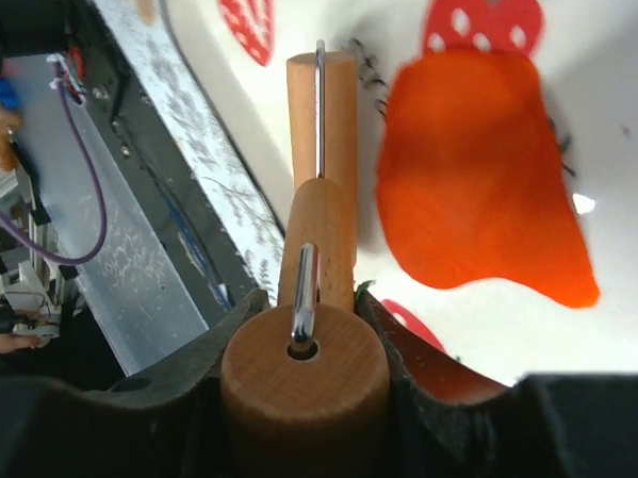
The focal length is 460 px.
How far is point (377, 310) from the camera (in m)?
0.12
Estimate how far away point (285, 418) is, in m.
0.07
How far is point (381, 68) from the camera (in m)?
0.20
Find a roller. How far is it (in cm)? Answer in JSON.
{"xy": [322, 109], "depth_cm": 18.7}
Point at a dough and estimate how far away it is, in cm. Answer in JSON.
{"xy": [475, 183], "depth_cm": 19.0}
